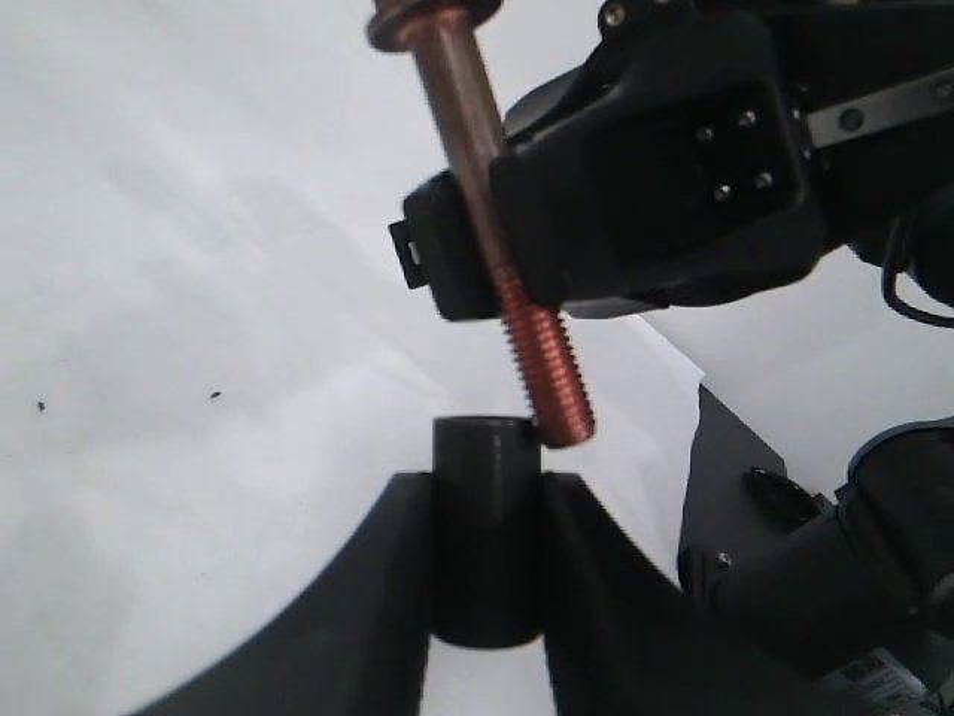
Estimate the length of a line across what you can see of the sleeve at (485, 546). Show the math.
Actual size: about 3.2 cm
Edges: (485, 416), (485, 649)
Size in the image = 649 - 416 = 233 px
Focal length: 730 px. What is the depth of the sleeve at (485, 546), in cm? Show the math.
Depth = focal length * actual size / size in the image = 730 * 3.2 / 233 = 10.0 cm
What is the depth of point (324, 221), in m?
0.431
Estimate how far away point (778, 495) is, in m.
0.568
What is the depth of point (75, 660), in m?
0.198
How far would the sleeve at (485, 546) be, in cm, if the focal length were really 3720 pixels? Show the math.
Depth = focal length * actual size / size in the image = 3720 * 3.2 / 233 = 51.1 cm
